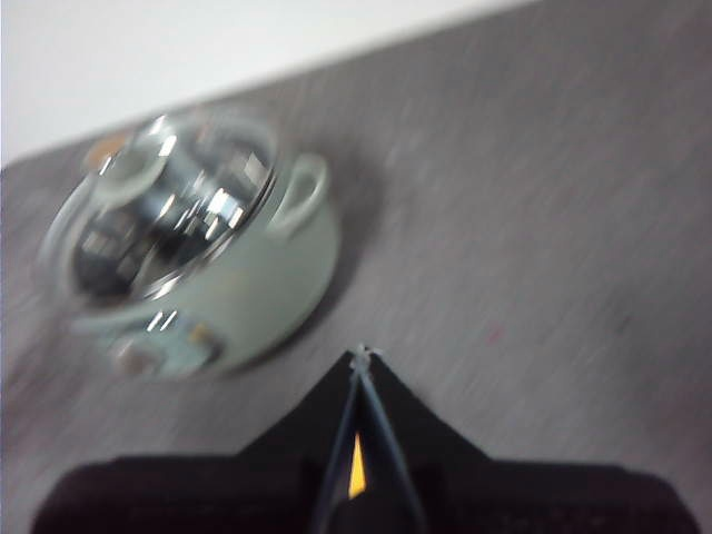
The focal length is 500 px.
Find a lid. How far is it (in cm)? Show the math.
Pixel: (159, 205)
Edges: (46, 280), (260, 124)
Span in pixels = √((260 - 46)² + (280 - 124)²) = 265 px
Real span ≈ 24.5 cm
Depth = focal length · real span / span in pixels = 500 · 24.5 / 265 = 46.2 cm
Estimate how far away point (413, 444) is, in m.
0.084
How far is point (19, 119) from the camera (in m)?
0.894
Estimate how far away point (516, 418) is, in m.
0.348
